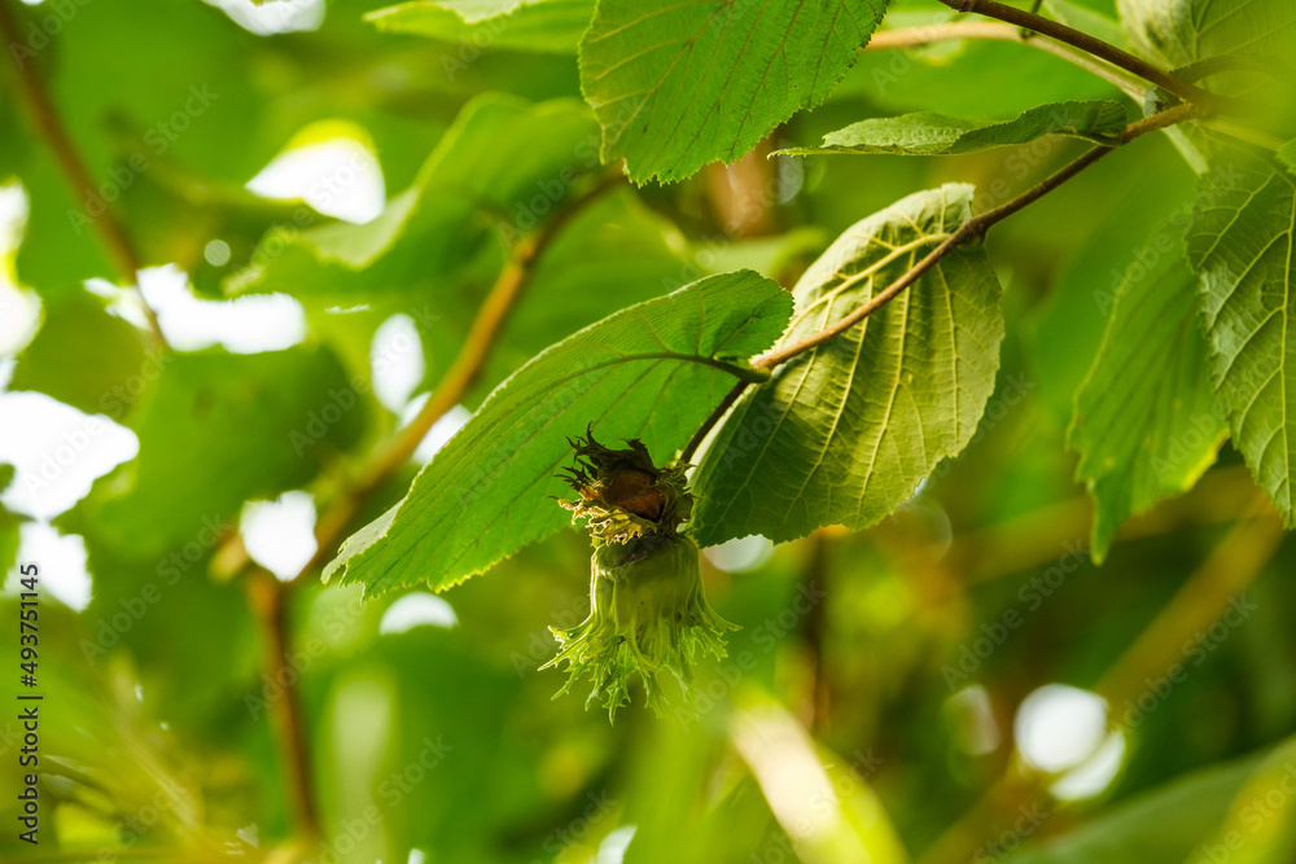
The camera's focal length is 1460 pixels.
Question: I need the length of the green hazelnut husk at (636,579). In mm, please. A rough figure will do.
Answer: 50

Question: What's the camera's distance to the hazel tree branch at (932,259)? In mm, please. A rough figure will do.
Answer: 265

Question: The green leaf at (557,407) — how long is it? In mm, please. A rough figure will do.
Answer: 96

